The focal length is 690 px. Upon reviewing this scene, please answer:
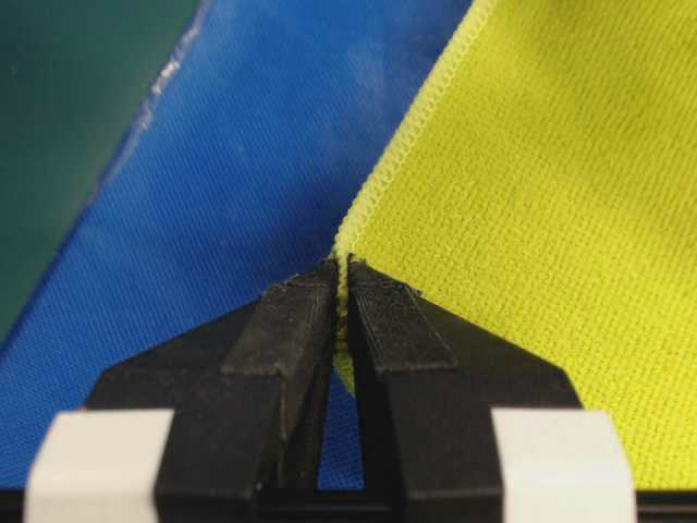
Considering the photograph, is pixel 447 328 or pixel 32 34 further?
pixel 32 34

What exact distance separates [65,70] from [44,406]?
0.090 meters

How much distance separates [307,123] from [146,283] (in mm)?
62

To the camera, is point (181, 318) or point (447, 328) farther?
point (181, 318)

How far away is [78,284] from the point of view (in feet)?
0.615

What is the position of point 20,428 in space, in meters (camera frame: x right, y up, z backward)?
(-0.084, -0.046, -0.183)

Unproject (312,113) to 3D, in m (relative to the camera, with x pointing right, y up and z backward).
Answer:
(-0.007, 0.040, -0.192)

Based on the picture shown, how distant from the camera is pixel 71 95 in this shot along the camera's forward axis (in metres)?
0.185

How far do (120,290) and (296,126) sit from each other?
6.6 cm

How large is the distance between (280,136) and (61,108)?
5.9cm

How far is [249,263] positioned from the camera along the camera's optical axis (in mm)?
188

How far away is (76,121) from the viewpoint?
185mm

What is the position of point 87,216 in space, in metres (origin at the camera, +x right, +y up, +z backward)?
(-0.068, 0.011, -0.188)

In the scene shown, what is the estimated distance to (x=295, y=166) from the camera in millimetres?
191

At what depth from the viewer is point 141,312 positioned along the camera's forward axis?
0.612 feet

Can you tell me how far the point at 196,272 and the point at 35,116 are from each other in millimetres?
59

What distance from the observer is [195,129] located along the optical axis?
0.192 m

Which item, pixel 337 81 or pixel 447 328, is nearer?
pixel 447 328

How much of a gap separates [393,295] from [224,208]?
0.278 ft

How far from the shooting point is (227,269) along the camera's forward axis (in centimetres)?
18.8

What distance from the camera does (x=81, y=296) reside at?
187 mm
